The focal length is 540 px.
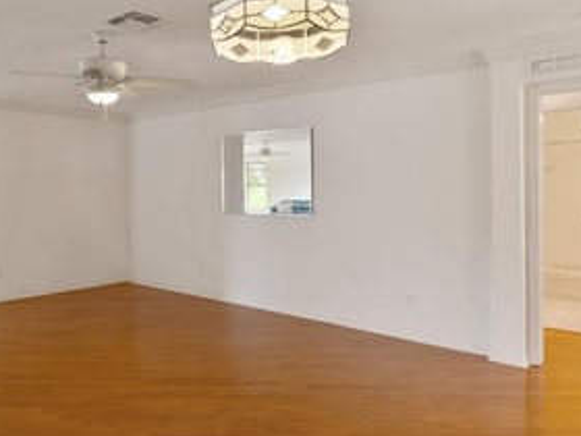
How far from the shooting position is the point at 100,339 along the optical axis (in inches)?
196

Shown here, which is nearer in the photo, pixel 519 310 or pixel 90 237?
pixel 519 310

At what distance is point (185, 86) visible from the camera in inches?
154

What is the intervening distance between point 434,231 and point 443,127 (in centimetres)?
94

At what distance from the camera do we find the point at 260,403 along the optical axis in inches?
144

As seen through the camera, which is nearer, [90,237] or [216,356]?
[216,356]

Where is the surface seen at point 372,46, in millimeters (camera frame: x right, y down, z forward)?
(610, -1388, 4492)

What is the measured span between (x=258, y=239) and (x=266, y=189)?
0.62 m

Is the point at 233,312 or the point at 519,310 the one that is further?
the point at 233,312

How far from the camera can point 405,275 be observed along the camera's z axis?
5483 mm

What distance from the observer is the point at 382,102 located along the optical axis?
18.1 feet

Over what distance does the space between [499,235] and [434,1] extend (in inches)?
83.7

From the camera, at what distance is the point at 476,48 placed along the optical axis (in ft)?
15.3

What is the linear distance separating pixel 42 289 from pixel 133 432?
14.9ft

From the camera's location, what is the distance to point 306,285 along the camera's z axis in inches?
244

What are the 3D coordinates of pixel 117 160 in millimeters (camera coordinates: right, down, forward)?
(-2652, -867, 7814)

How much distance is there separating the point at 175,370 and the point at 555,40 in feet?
12.4

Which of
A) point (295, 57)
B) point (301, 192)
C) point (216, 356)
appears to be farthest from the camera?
point (301, 192)

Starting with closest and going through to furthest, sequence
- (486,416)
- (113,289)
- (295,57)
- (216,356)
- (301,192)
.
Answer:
1. (295,57)
2. (486,416)
3. (216,356)
4. (301,192)
5. (113,289)

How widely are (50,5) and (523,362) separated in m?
4.39

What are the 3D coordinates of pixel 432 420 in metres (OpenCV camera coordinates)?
(0.81, 1.22, 3.59)

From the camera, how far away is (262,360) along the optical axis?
4618 millimetres

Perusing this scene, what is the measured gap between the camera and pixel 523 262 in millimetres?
4749
